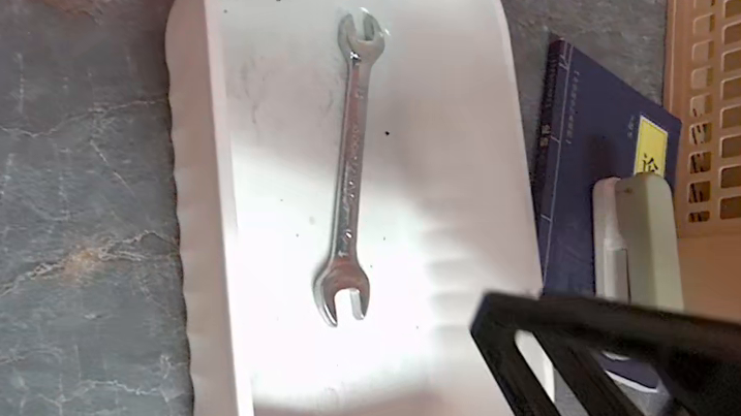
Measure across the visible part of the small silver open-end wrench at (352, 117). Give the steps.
Real size ≈ 13.7 cm
Edges: (342, 292), (359, 11)
Size in the image = sqrt((359 - 342)^2 + (292 - 11)^2) = 282 px
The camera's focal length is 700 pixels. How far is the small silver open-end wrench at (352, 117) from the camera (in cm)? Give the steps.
Depth = focal length * real size / size in the image = 700 * 13.7 / 282 = 34.0 cm
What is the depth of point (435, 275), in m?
0.37
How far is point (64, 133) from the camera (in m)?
0.28
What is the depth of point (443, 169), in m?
0.38
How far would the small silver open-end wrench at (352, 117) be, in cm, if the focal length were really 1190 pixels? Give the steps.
Depth = focal length * real size / size in the image = 1190 * 13.7 / 282 = 57.8 cm
